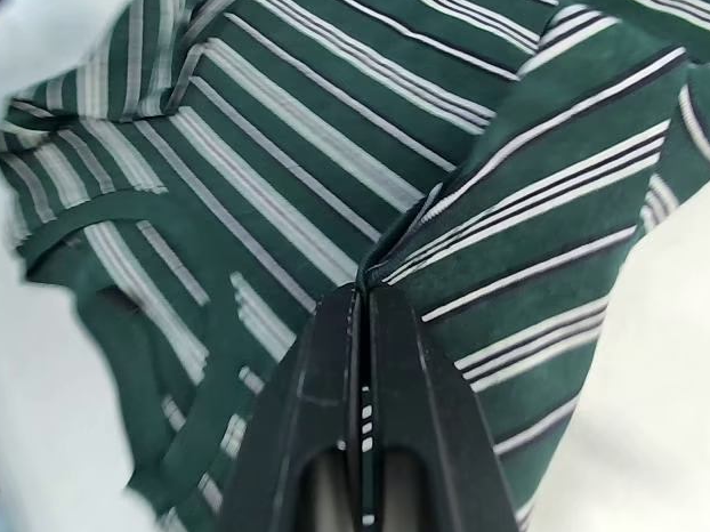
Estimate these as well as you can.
what depth is the neckband seen at (114, 207) at
Report lengths in cm.

approx. 18.9 cm

Is pixel (260, 251) less than 7 cm out from the lens?

no

Between pixel (82, 163) and the neckband seen at (114, 207), how far is it, in cm?

approx. 4.8 cm

How much distance separates the camera from pixel (17, 147), in cm?

approx. 22.5 cm

